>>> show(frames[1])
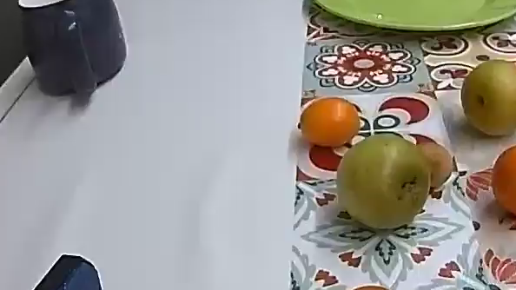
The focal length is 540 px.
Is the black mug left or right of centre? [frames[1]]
left
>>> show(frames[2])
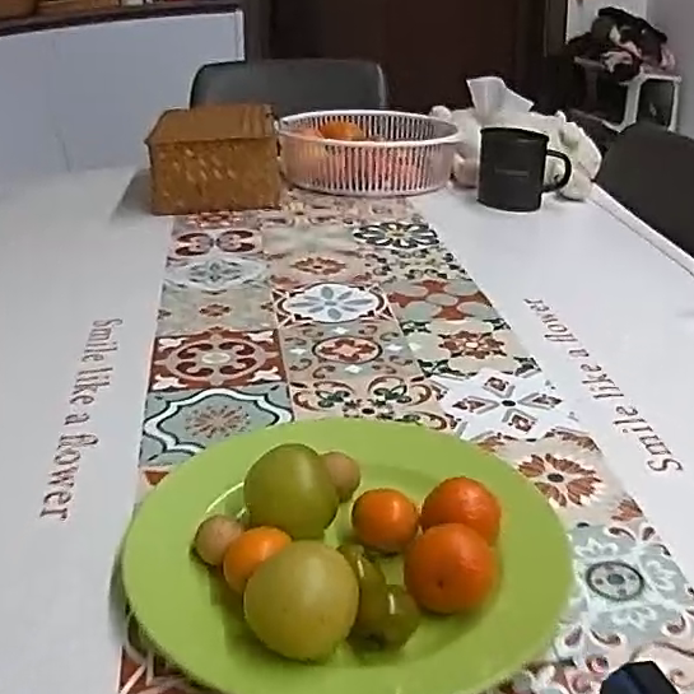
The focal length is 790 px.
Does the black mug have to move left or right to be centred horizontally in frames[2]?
left
